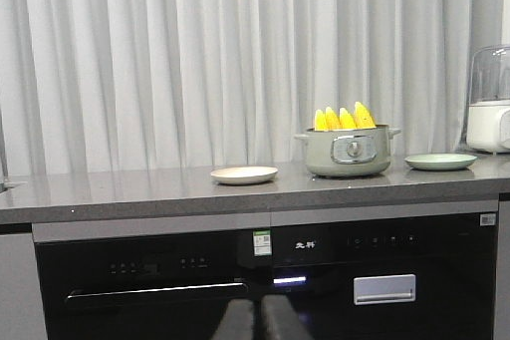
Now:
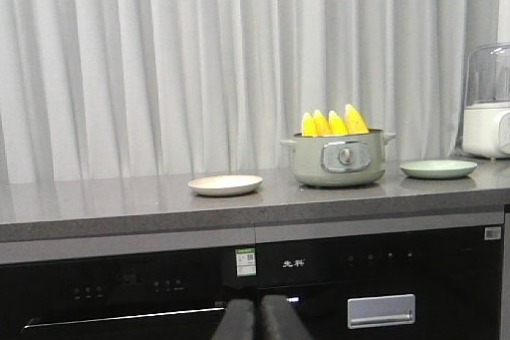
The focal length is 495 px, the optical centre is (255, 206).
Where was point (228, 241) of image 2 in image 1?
[246, 224]
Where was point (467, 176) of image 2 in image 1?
[467, 168]
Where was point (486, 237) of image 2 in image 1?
[481, 223]
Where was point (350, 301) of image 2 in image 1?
[355, 280]
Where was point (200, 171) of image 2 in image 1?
[220, 164]
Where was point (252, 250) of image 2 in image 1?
[268, 233]
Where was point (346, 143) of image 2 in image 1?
[354, 137]
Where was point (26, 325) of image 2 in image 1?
[69, 295]
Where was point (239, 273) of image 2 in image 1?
[256, 253]
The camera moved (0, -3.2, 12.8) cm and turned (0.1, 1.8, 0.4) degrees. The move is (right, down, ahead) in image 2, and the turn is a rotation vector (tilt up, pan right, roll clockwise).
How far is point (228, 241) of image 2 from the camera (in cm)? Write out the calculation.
Match in image 1: (246, 224)
Lens distortion: small
Without the rotation = (246, 224) rotated by (-0.1, -1.8, -0.4) degrees = (231, 225)
Parallax in y = 225 - 241 = -16 px
Pixels from centre = 225 - 206 = 19 px
Depth = (focal length * move down - pixels from centre * move ahead) / parallax = (495 * (-3.2) - 19 * 12.8) / (-16) = (-1584 - 243.2) / (-16) = -1827.2 / (-16) = 114.2 cm
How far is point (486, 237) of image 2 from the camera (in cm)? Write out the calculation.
Match in image 1: (481, 223)
Lens distortion: small
Without the rotation = (481, 223) rotated by (-0.1, -1.8, -0.4) degrees = (463, 222)
Parallax in x = 463 - 486 = -23 px
Pixels from centre = 463 - 255 = 208 px
Depth = (focal length * move right - pixels from centre * move ahead) / parallax = (495 * 0 - 208 * 12.8) / (-23) = (0 - 2662.4) / (-23) = -2662.4 / (-23) = 115.8 cm
